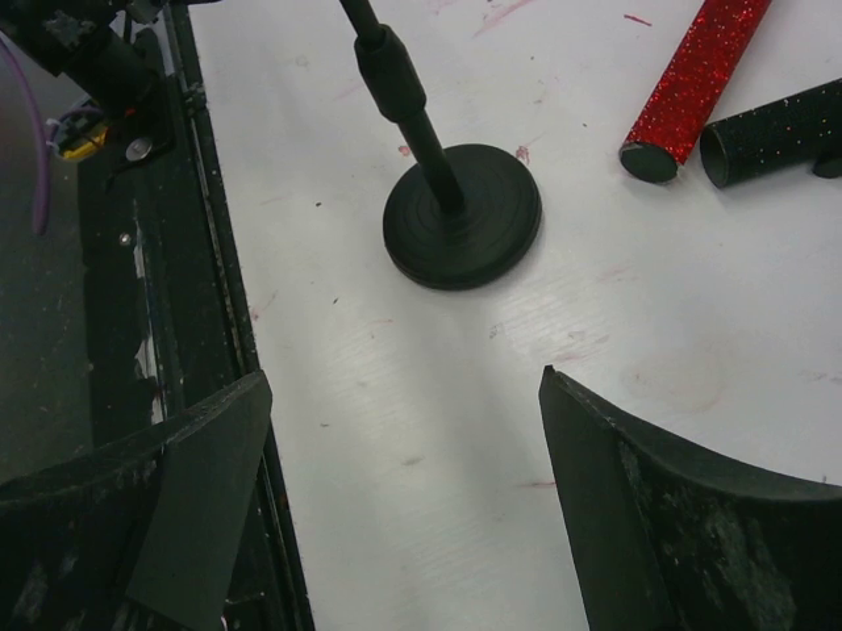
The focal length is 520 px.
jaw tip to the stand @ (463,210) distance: 0.226 m
